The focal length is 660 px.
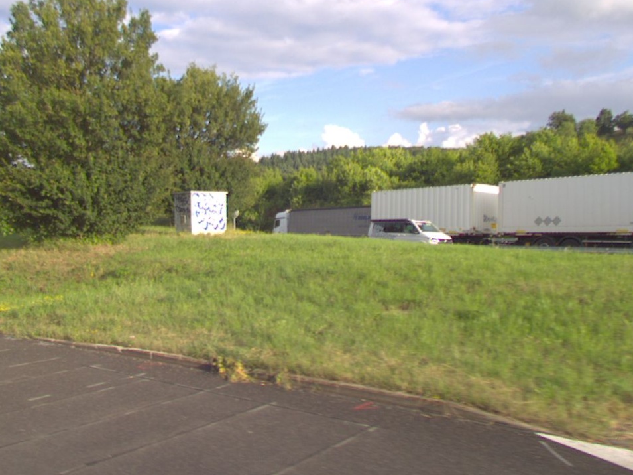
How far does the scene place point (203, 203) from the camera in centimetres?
2229

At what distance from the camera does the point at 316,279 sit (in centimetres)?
1196

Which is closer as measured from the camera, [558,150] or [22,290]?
[22,290]

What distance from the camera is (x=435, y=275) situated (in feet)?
37.9

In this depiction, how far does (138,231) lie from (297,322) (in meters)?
11.5

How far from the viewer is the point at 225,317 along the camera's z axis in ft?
30.3

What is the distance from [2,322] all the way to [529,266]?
923cm

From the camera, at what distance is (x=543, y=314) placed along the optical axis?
8572 mm

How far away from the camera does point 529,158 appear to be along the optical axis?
82705mm

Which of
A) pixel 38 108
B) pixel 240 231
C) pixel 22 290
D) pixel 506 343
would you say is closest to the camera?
pixel 506 343

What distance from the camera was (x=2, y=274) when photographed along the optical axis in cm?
1670

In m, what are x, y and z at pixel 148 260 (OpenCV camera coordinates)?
(-4.19, 0.56, 16.03)

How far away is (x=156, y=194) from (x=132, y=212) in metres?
0.92

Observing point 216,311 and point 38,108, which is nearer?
point 216,311

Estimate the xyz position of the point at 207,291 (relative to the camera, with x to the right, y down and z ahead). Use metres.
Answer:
(-1.92, 0.92, 11.42)

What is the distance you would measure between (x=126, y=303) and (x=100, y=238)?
894 cm

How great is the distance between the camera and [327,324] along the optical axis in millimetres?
8563

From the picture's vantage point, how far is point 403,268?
12.8 meters

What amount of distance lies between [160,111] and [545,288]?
450 inches

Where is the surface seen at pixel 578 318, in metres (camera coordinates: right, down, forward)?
(3.11, 0.94, 8.49)

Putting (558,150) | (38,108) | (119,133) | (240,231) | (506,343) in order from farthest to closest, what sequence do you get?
(558,150), (240,231), (119,133), (38,108), (506,343)

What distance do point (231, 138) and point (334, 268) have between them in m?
17.2
